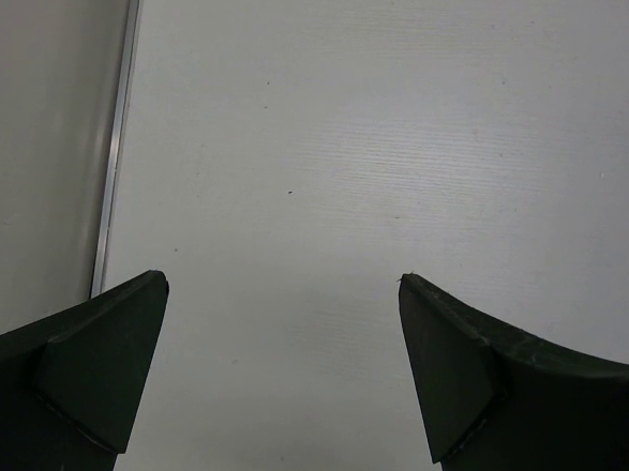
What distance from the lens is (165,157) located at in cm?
45.0

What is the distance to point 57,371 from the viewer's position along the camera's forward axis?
0.084 metres

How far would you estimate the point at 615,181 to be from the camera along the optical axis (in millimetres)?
398

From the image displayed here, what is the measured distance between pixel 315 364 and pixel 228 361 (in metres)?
0.089

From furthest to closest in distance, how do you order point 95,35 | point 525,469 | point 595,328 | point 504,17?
1. point 95,35
2. point 504,17
3. point 595,328
4. point 525,469

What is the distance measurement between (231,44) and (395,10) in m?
0.176

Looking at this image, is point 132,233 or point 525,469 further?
point 132,233

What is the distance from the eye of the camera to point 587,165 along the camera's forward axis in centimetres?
40.2

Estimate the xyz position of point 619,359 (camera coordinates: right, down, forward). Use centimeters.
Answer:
(27.2, 11.1, 38.5)

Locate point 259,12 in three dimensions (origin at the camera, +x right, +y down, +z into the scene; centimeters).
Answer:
(-6.0, -24.3, 45.1)

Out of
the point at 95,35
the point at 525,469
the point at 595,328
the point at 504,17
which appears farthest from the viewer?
the point at 95,35

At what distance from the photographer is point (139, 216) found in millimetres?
448

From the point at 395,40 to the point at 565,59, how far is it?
0.533ft

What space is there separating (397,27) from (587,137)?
0.213 metres

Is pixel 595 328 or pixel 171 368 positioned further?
pixel 171 368

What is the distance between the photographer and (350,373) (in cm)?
41.0

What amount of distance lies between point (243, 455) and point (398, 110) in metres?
0.378

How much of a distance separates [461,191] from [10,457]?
15.83 inches

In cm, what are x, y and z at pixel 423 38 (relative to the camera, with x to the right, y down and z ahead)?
(11.1, -20.1, 42.9)

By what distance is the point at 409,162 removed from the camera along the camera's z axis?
42.1 centimetres

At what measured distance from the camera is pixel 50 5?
0.407 metres

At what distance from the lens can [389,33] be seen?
1.422 ft

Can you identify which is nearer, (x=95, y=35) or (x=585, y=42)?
(x=585, y=42)
